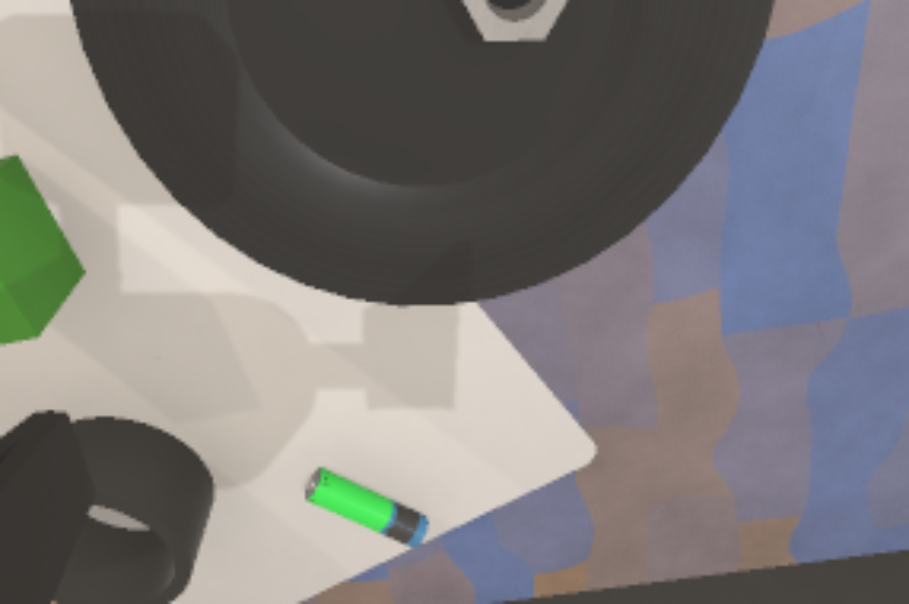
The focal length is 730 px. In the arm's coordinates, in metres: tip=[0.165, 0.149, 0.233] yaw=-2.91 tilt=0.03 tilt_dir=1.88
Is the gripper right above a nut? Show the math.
Nut: pixel (532, 11)
Going straight down, the gripper lands at: (455, 46)
Error right in the picture ≈ 0.024 m
Error up in the picture ≈ 0.014 m
Picture right, in the arm's axes = (cos(yaw), sin(yaw)) = (cos(-2.91), sin(-2.91)) = (-0.973, -0.230)
Picture up, in the arm's axes = (-sin(yaw), cos(yaw)) = (0.230, -0.973)
Move = error right × picture right + error up × picture up = 0.024 × (-0.973, -0.230) + 0.014 × (0.230, -0.973) = (-0.020, -0.019) m
Goal = tip + move = (0.165, 0.149) + (-0.020, -0.019) = (0.145, 0.130) m
Distance to move = √((-0.020)² + (-0.019)²) = 0.028 m
Lined up (within 0.02 m)? 0.028 ≥ 0.02, so no
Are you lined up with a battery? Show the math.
Battery: pixel (367, 507)
Going straight down, the gripper lands at: (455, 46)
Error right in the picture ≈ -0.040 m
Error up in the picture ≈ -0.220 m
Picture right, in the arm's axes = (cos(yaw), sin(yaw)) = (cos(-2.91), sin(-2.91)) = (-0.973, -0.230)
Picture up, in the arm's axes = (-sin(yaw), cos(yaw)) = (0.230, -0.973)
Move = error right × picture right + error up × picture up = -0.040 × (-0.973, -0.230) + (-0.220) × (0.230, -0.973) = (-0.012, 0.223) m
Goal = tip + move = (0.165, 0.149) + (-0.012, 0.223) = (0.153, 0.372) m
Distance to move = √((-0.012)² + 0.223²) = 0.223 m
Lined up (within 0.02 m)? 0.223 ≥ 0.02, so no
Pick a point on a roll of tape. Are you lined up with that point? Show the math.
Roll of tape: pixel (147, 491)
Going straight down, the gripper lands at: (455, 46)
Error right in the picture ≈ -0.137 m
Error up in the picture ≈ -0.184 m
Picture right, in the arm's axes = (cos(yaw), sin(yaw)) = (cos(-2.91), sin(-2.91)) = (-0.973, -0.230)
Picture up, in the arm's axes = (-sin(yaw), cos(yaw)) = (0.230, -0.973)
Move = error right × picture right + error up × picture up = -0.137 × (-0.973, -0.230) + (-0.184) × (0.230, -0.973) = (0.091, 0.211) m
Goal = tip + move = (0.165, 0.149) + (0.091, 0.211) = (0.256, 0.360) m
Distance to move = √(0.091² + 0.211²) = 0.230 m
Lined up (within 0.02 m)? 0.230 ≥ 0.02, so no
